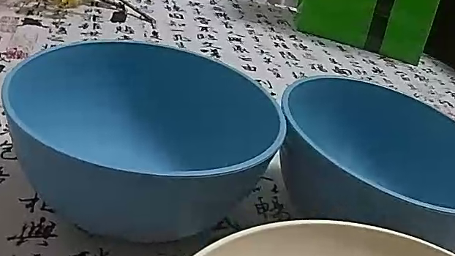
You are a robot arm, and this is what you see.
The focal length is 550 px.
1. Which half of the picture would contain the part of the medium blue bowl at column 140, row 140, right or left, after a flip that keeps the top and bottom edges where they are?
Right
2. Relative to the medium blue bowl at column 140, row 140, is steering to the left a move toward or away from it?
Toward
